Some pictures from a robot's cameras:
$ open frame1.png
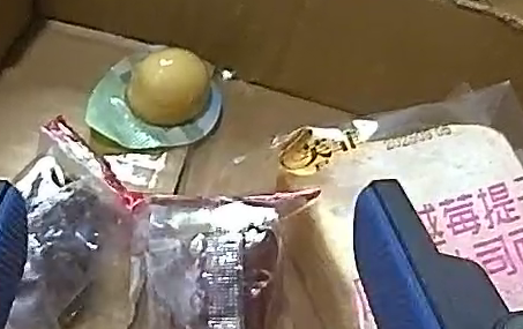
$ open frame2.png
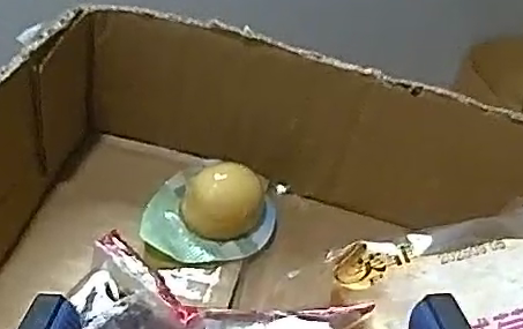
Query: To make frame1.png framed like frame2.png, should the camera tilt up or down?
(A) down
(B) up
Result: B
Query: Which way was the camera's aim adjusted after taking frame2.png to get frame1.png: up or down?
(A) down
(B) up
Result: A
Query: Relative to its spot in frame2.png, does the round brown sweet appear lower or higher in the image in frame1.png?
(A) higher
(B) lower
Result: A
